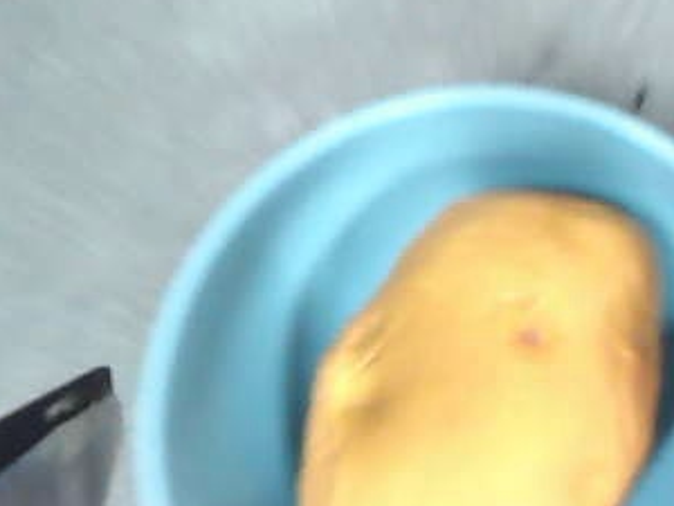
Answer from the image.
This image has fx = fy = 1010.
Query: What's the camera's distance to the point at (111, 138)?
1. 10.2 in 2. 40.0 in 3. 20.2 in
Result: 1
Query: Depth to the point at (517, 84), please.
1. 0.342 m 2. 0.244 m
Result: 2
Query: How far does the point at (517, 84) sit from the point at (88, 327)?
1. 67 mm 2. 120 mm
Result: 2
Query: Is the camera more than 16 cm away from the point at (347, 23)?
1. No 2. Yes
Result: 2
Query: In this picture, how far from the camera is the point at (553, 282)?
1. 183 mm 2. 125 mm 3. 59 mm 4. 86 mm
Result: 1
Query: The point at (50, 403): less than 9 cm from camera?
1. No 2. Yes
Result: 1
